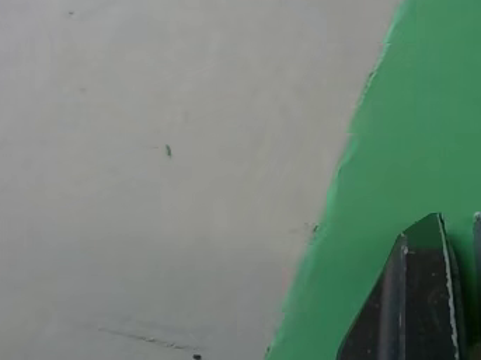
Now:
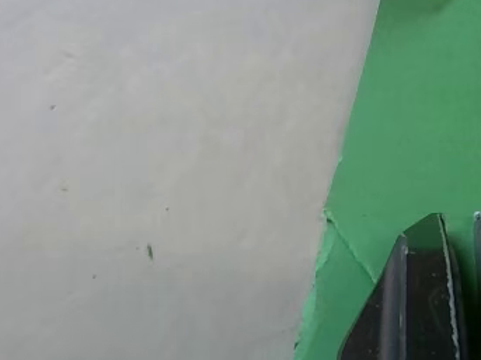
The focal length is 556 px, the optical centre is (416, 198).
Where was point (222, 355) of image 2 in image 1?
[235, 245]
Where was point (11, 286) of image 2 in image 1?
[27, 175]
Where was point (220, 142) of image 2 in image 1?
[236, 54]
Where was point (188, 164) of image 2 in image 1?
[204, 73]
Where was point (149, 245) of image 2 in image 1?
[164, 145]
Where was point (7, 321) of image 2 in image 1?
[23, 207]
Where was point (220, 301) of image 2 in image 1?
[234, 198]
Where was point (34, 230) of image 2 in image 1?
[49, 125]
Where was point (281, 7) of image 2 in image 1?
out of view
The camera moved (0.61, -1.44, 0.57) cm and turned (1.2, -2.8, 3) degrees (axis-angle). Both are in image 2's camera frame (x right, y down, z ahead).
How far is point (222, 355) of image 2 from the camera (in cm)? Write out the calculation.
In image 1: (235, 245)
Lens distortion: small
Without the rotation = (235, 245) rotated by (-1.2, 2.8, -3) degrees = (267, 265)
Disparity in y = 265 - 355 = -90 px
Pixels from centre = 265 - 198 = 67 px
Depth = (focal length · move down - pixels from centre · move ahead) / disparity = (556 · (-1.44) - 67 · 0.57) / (-90) = (-800.64 - 38.19) / (-90) = -838.83 / (-90) = 9.3 cm
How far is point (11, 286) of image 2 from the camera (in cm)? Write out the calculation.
In image 1: (27, 175)
Lens distortion: too large to triangulate
Depth ≈ 10.0 cm
